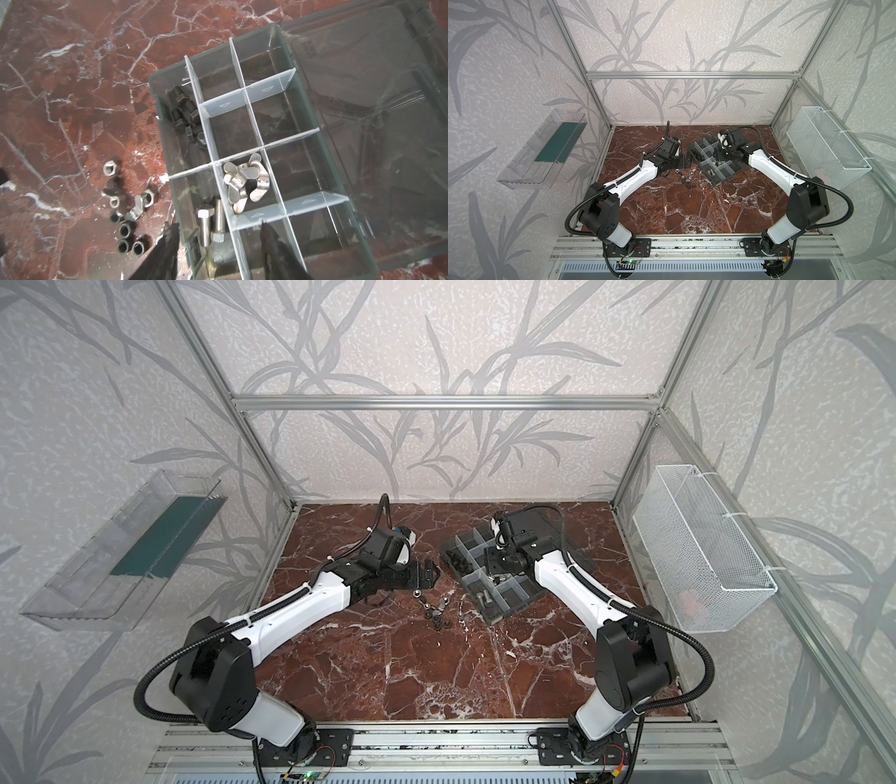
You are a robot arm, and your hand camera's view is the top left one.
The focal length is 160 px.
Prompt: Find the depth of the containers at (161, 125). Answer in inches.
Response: 8.7 in

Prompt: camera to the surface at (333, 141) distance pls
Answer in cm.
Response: 22.2 cm

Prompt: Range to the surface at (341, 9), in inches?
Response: 9.6 in

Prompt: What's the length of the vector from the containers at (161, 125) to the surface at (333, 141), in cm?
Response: 24.4 cm

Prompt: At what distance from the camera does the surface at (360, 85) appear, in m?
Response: 0.227 m

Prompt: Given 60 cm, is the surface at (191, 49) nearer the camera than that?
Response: yes

